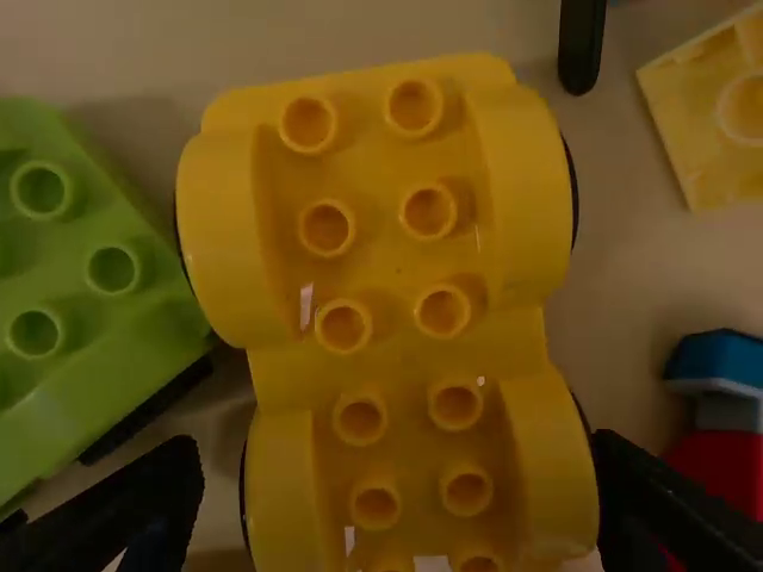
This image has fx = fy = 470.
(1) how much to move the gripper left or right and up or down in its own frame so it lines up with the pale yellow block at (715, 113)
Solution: 6.2 centimeters right and 6.4 centimeters up
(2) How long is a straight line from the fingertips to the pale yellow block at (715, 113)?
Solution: About 9.3 centimeters
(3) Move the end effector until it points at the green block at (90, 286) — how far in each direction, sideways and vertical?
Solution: 5.1 centimeters left and 3.9 centimeters up
